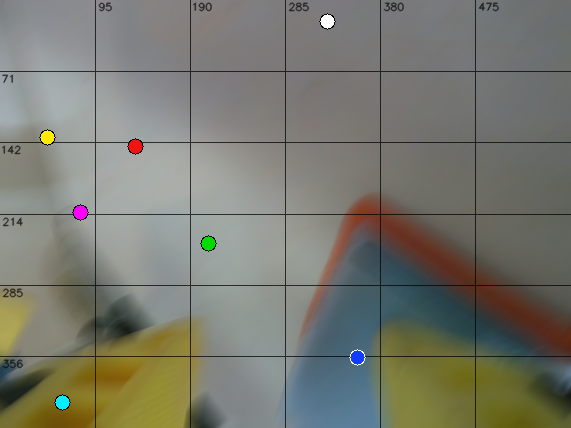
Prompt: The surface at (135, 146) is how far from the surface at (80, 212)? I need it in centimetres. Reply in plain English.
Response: Just about 24.1 centimetres.

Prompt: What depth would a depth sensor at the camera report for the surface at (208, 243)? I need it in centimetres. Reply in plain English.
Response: Its depth is about 19.9 centimetres.

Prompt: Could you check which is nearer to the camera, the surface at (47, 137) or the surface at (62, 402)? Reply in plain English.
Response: The surface at (62, 402) is closer to the camera.

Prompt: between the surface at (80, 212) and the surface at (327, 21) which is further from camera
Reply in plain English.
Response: The farther one is the surface at (80, 212).

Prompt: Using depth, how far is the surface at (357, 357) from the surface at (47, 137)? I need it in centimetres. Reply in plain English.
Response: Roughly 47.2 centimetres.

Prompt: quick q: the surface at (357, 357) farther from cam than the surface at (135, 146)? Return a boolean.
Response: false

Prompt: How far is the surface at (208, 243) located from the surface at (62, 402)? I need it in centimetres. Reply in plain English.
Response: Estimated: 14.1 centimetres.

